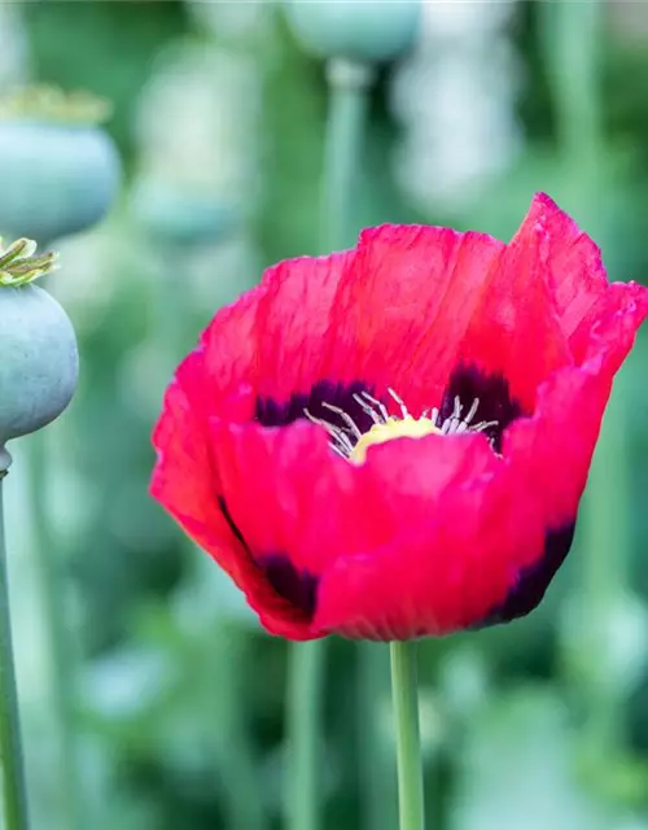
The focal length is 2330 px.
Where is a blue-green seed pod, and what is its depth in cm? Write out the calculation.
Position in the image: (182, 213)
Edge pixels: (131, 202), (235, 226)
Apparent span = sqrt((235 - 131)^2 + (226 - 202)^2) = 107 px
Real span ≈ 3.7 cm
Distance = focal length * real span / apparent span = 2330 * 3.7 / 107 = 80.6 cm
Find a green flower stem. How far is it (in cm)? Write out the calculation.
Position in the image: (344, 149)
Edge pixels: (336, 248), (349, 61)
Apparent span = sqrt((349 - 336)^2 + (248 - 61)^2) = 187 px
Real span ≈ 4.7 cm
Distance = focal length * real span / apparent span = 2330 * 4.7 / 187 = 58.6 cm
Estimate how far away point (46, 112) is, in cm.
55.2
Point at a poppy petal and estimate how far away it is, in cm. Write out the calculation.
Position in the image: (411, 305)
Edge pixels: (377, 385), (445, 228)
Apparent span = sqrt((445 - 377)^2 + (385 - 228)^2) = 171 px
Real span ≈ 3.3 cm
Distance = focal length * real span / apparent span = 2330 * 3.3 / 171 = 45.0 cm
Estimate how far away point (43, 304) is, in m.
0.405
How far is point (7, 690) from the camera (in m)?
0.410
